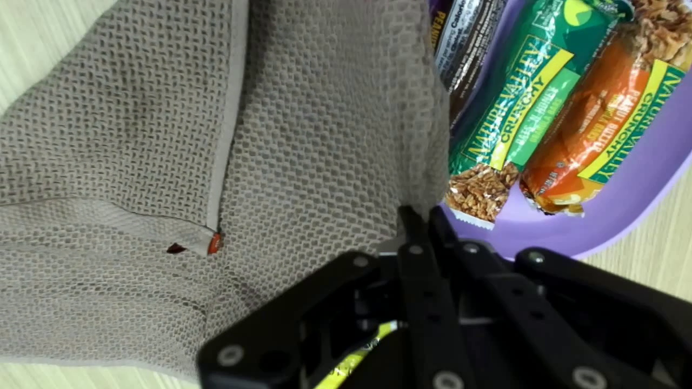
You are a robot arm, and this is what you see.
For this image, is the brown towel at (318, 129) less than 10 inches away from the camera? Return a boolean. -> true
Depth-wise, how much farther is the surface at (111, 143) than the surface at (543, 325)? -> 4.9 inches
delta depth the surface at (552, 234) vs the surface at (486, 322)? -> 6.5 inches
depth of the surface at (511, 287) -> 3.8 inches
